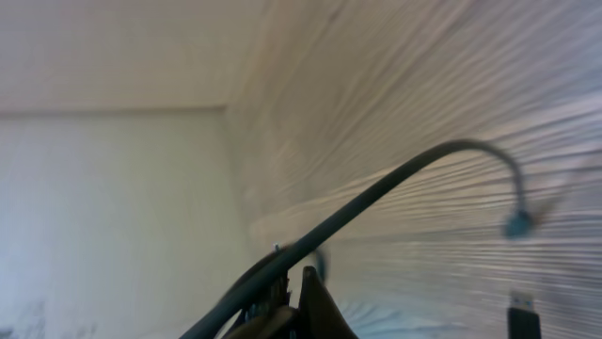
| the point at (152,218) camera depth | 87.0 centimetres |
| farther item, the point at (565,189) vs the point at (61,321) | the point at (61,321) |
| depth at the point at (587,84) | 17.7 centimetres |
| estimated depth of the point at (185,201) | 91.7 centimetres |
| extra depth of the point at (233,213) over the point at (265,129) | 28.4 centimetres |
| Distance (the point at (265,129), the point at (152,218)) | 45.6 centimetres |
